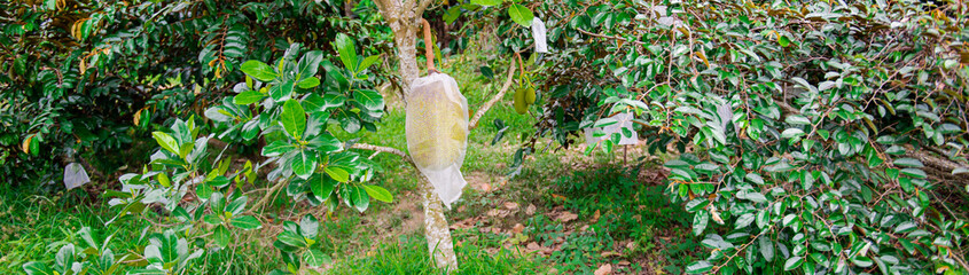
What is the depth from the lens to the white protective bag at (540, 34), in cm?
192.8
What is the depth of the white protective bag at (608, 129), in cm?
191.9
